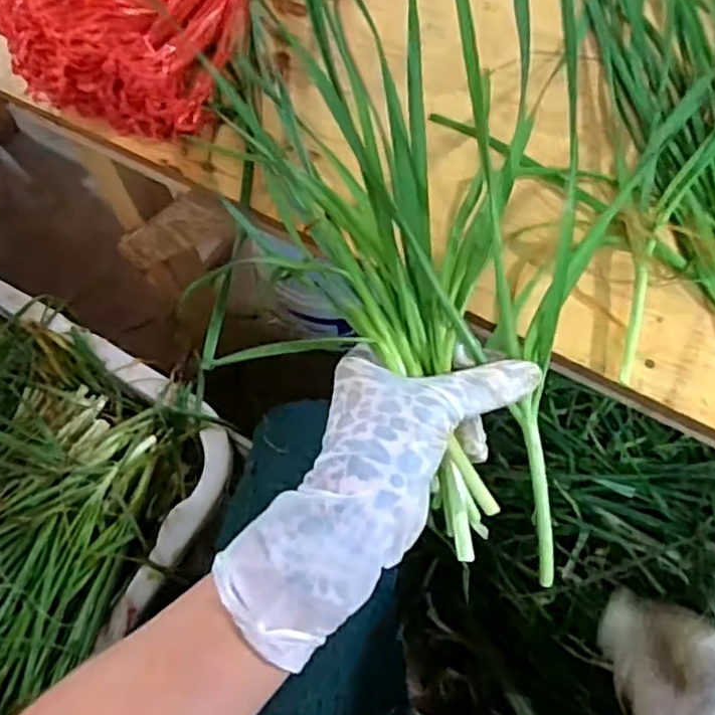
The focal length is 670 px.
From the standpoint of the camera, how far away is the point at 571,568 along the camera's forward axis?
896 mm

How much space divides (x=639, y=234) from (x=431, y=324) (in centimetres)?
16.9

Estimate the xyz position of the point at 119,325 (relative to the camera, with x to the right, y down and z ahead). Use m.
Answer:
(-0.431, -0.060, 1.190)

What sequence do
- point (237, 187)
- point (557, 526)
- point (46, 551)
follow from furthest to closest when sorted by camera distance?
1. point (557, 526)
2. point (46, 551)
3. point (237, 187)

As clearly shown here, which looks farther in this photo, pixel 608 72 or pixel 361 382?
pixel 608 72

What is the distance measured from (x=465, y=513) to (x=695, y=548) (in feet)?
2.216

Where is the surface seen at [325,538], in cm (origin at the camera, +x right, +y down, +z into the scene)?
(-1.4, 7.5, 29.0)

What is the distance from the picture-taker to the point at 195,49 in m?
0.486

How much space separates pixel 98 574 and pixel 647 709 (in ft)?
1.478

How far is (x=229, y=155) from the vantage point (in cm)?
47.8

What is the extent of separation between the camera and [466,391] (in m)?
0.307

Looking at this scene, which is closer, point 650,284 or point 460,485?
point 460,485

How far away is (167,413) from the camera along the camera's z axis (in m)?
0.663

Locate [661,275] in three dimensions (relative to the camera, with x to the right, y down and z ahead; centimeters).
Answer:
(18.9, -5.3, 42.2)

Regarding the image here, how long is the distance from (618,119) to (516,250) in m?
0.140

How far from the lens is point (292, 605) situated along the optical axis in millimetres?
291

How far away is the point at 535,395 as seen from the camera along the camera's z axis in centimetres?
32.9

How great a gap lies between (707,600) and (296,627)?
2.476 feet

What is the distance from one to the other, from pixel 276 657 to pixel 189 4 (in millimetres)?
455

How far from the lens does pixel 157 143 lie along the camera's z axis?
48.7 centimetres

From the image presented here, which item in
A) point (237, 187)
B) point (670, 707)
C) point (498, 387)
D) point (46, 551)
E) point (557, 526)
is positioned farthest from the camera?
point (557, 526)

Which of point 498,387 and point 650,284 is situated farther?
point 650,284

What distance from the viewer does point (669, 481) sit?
0.898m
